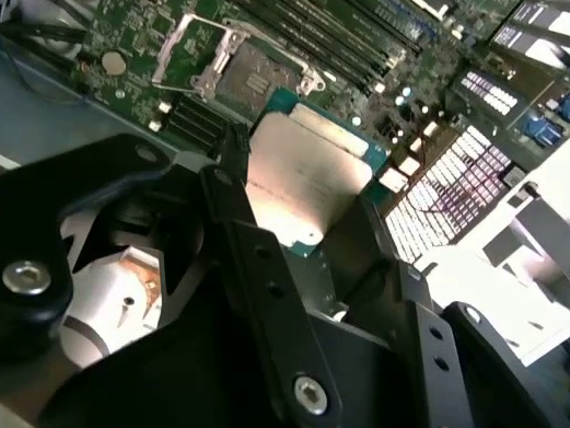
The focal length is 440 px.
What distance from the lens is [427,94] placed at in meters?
0.39

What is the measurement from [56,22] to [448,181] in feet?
1.18

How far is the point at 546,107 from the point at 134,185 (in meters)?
0.28

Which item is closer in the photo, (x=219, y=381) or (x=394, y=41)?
(x=219, y=381)

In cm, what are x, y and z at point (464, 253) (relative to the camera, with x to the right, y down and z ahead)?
(12.0, 2.6, 29.6)

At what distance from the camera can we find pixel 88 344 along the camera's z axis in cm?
42.0

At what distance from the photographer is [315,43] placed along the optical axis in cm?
36.3

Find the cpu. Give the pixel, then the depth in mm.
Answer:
(306,171), 151 mm

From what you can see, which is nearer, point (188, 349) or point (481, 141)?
point (188, 349)

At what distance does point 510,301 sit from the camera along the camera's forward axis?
0.56m

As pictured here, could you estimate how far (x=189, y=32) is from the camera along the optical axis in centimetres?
35.6

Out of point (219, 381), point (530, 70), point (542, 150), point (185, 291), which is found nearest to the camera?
point (219, 381)

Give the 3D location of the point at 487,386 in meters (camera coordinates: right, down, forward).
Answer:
(0.047, 0.040, 0.102)

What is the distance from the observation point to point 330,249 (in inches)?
6.33

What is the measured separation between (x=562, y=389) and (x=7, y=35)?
2.37m

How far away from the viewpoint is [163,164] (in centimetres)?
10.7

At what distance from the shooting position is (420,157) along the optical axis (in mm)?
402
